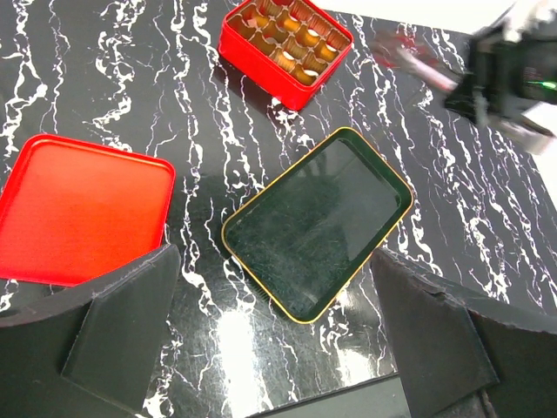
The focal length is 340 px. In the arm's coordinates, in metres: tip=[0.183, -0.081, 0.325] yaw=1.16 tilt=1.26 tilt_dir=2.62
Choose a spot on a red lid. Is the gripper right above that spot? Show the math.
Red lid: at (83, 205)
Where the gripper would land: (198, 313)
Gap right in the picture ≈ -0.157 m
Gap up in the picture ≈ 0.127 m
Picture right, in the arm's axes = (cos(yaw), sin(yaw)) = (cos(1.16), sin(1.16)) = (0.399, 0.917)
Picture up, in the arm's axes = (-sin(yaw), cos(yaw)) = (-0.917, 0.399)
Move = gap right × picture right + gap up × picture up = -0.157 × (0.399, 0.917) + 0.127 × (-0.917, 0.399) = (-0.179, -0.093) m
Goal = tip + move = (0.183, -0.081) + (-0.179, -0.093) = (0.004, -0.174) m
Length of the move = √((-0.179)² + (-0.093)²) = 0.202 m
Lined up (within 0.02 m)? 0.202 ≥ 0.02, so no
